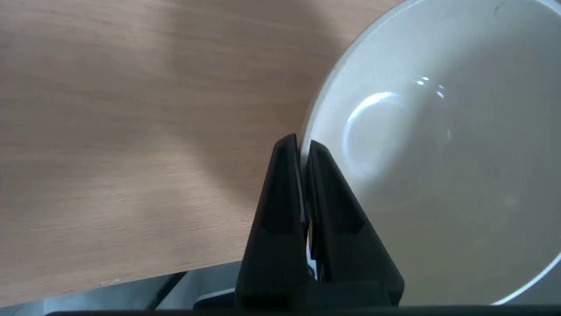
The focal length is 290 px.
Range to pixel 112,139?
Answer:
Depth: 12.7 centimeters.
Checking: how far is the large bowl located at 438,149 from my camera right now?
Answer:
Roughly 19.0 centimeters from the viewpoint.
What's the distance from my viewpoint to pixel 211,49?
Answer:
Roughly 15.7 centimeters.
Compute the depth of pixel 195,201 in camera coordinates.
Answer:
13.9 centimeters.
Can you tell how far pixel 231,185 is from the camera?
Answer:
Looks like 14.9 centimeters.
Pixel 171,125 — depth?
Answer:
Its depth is about 14.0 centimeters.
